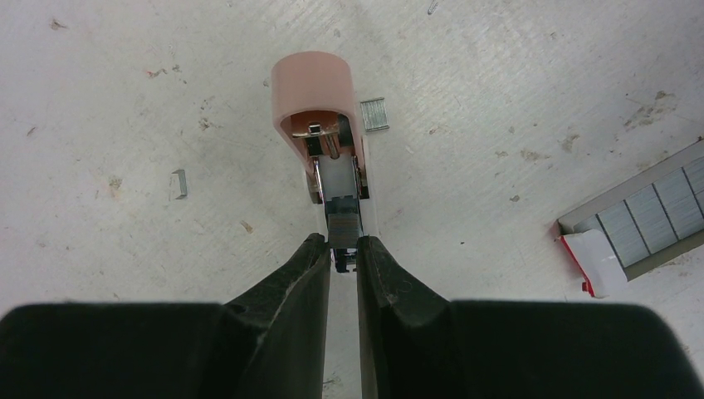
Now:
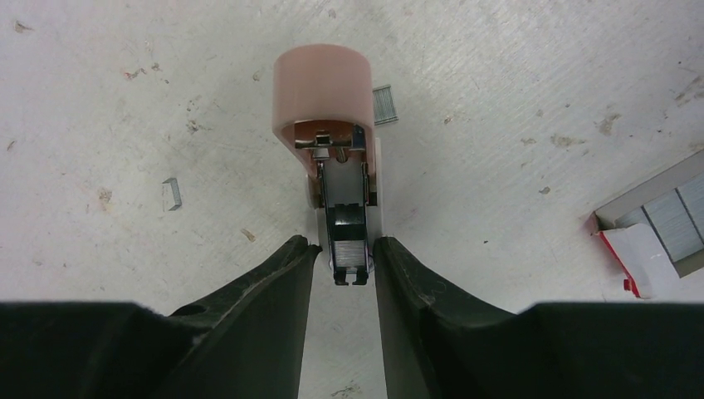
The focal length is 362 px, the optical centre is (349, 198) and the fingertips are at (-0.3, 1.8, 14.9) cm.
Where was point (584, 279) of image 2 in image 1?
[549, 281]
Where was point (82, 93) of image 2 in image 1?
[105, 87]
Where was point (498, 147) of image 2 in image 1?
[475, 158]
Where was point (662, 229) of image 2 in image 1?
[614, 237]
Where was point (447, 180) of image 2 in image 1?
[430, 185]
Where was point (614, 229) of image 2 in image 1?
[573, 233]
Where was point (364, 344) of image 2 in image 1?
[347, 337]
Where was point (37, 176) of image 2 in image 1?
[53, 161]
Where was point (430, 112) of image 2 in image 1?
[417, 123]
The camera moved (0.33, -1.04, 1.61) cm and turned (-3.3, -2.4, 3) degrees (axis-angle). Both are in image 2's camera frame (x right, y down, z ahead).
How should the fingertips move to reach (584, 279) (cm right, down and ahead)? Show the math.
In image 1: (549, 281)
Lens distortion: small
Without the rotation = (549, 281) rotated by (3.3, 2.4, -3) degrees = (571, 250)
Disparity in y = 250 − 279 = -29 px
Pixels from centre = 250 − 198 = 52 px
Depth = (focal length × move down − pixels from centre × move ahead) / disparity = (362 × (-1.04) − 52 × 1.61) / (-29) = (-376.48 − 83.72) / (-29) = -460.2 / (-29) = 15.9 cm
Right of the camera ≈ 10.5 cm
Down from the camera ≈ 3.6 cm
Offset = (right, down, depth) − fingertips = (10.5, 3.6, 15.9) − (-0.3, 1.8, 14.9) = (10.8, 1.8, 1.0) cm
Between the fingers? no
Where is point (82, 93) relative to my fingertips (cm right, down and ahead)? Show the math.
In image 1: (105, 87)
Lens distortion: small
Without the rotation = (105, 87) rotated by (3.3, 2.4, -3) degrees = (116, 80)
Disparity in x = 116 − 82 = 34 px
Pixels from centre = 116 − 349 = -233 px
Depth = (focal length × move right − pixels from centre × move ahead) / disparity = (362 × 0.33 − (-233) × 1.61) / 34 = (119.46 − (-375.13)) / 34 = 494.59 / 34 = 14.5 cm
Right of the camera ≈ -10.9 cm
Down from the camera ≈ -4.3 cm
Offset = (right, down, depth) − fingertips = (-10.9, -4.3, 14.5) − (-0.3, 1.8, 14.9) = (-10.6, -6.1, -0.4) cm
Between the fingers? no
